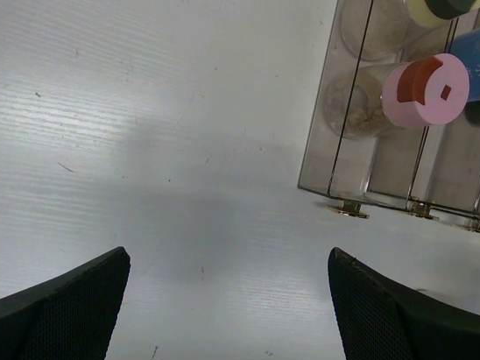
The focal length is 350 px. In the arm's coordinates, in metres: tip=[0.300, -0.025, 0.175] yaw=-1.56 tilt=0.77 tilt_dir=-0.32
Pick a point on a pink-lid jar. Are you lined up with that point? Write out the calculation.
Pink-lid jar: at (421, 92)
Spot straight below the gripper: (178, 203)
Gap right in the picture ≈ 0.149 m
Gap up in the picture ≈ 0.083 m
Picture right, in the arm's axes = (cos(yaw), sin(yaw)) = (cos(-1.56), sin(-1.56)) = (0.011, -1.000)
Picture up, in the arm's axes = (-sin(yaw), cos(yaw)) = (1.000, 0.011)
Move = gap right · picture right + gap up · picture up = 0.149 · (0.011, -1.000) + 0.083 · (1.000, 0.011) = (0.085, -0.148) m
New position = tip + move = (0.300, -0.025) + (0.085, -0.148) = (0.385, -0.173) m
Distance to move = √(0.085² + (-0.148)²) = 0.171 m
Lined up (within 0.02 m)? 0.171 ≥ 0.02, so no
